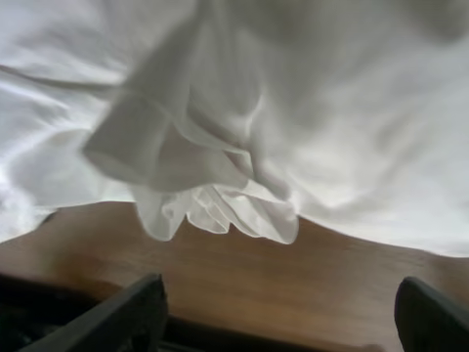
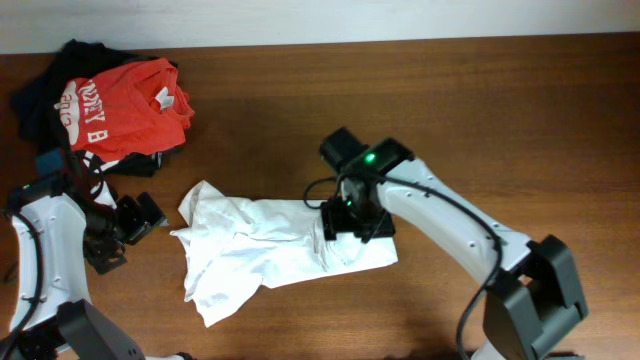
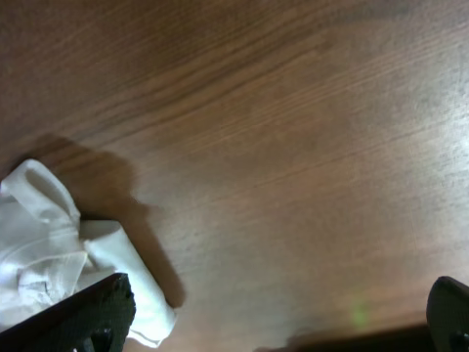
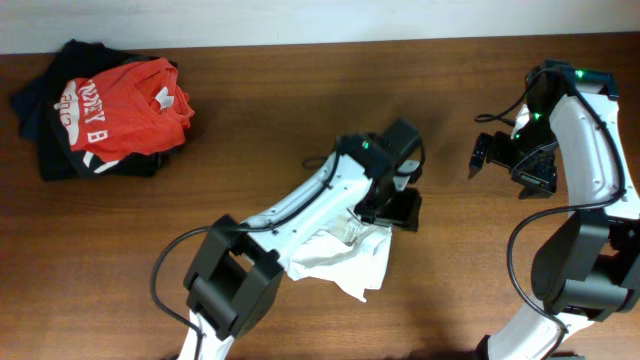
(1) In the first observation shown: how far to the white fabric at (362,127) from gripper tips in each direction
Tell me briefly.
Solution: Estimate: 4.3 centimeters to the right, 2.4 centimeters up and 9.3 centimeters forward.
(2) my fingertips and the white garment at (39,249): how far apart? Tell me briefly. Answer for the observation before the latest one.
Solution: 25.8 centimeters.
